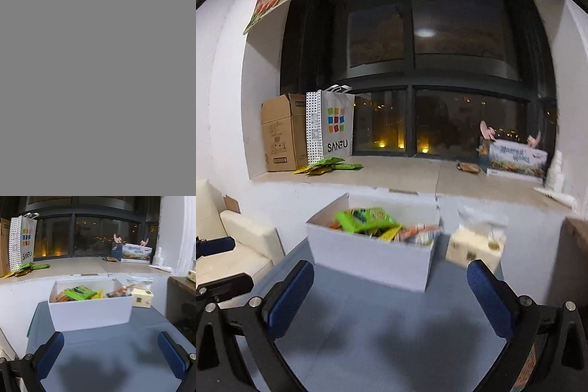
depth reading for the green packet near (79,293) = 16.0 in.
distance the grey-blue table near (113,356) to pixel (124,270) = 19.4 in.
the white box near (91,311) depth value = 14.1 in.
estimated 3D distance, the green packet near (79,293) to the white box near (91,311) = 3.5 in.
